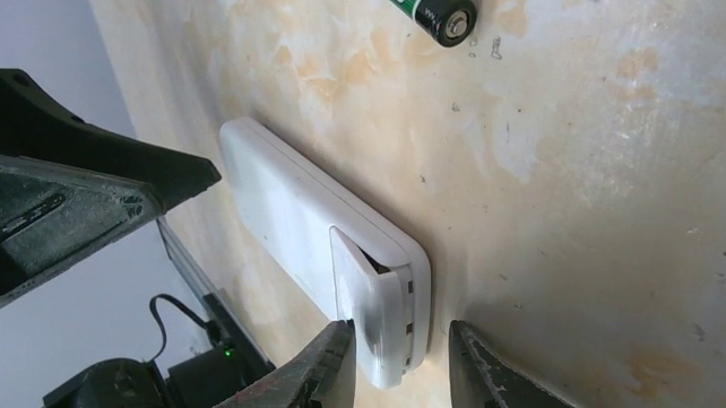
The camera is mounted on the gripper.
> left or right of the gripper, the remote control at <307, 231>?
Left
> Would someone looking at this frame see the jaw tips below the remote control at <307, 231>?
Yes
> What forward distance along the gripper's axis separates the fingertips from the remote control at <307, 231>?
Roughly 4.0 centimeters
